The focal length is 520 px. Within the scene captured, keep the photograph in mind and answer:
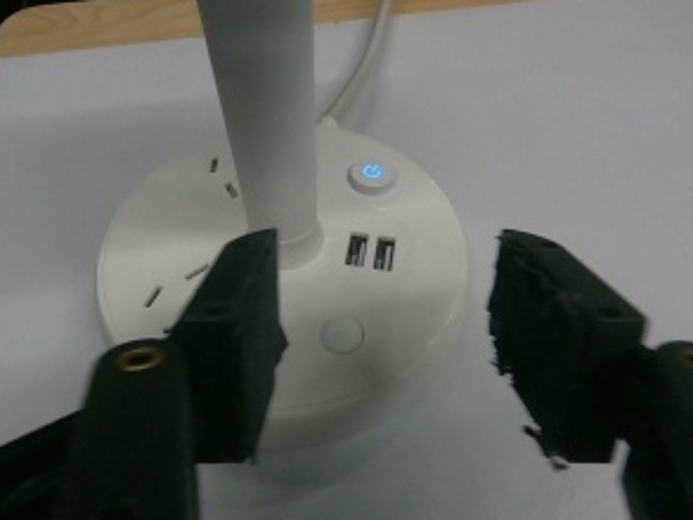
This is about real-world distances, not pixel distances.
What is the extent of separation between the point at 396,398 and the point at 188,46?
9.04 inches

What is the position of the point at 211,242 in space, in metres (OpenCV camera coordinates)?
(-0.042, -0.006, 0.161)

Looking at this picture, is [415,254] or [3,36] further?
[3,36]

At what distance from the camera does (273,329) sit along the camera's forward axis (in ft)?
0.319

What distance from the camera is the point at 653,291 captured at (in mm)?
191

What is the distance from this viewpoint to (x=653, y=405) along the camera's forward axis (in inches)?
2.69

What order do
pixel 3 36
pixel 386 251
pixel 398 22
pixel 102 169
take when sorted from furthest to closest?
1. pixel 3 36
2. pixel 398 22
3. pixel 102 169
4. pixel 386 251

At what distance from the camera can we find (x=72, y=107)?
9.65 inches

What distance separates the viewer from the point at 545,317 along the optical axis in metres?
0.085

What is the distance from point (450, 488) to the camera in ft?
0.487

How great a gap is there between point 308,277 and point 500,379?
7.2 centimetres

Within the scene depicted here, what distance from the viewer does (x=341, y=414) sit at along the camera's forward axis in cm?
13.5

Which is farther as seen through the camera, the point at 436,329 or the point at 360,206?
the point at 360,206

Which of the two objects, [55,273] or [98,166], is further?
[98,166]

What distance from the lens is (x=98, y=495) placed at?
0.164 ft

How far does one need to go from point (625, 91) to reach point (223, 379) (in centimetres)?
26.9

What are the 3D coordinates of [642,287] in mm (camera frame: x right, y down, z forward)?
(110, 10, 192)

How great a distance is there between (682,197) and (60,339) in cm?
25.2

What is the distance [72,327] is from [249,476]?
0.270 feet

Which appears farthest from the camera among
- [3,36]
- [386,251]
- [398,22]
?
[3,36]

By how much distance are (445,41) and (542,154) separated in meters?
0.098

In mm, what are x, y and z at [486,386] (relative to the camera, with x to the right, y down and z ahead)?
(45, 41, 167)

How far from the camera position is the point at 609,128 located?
245mm
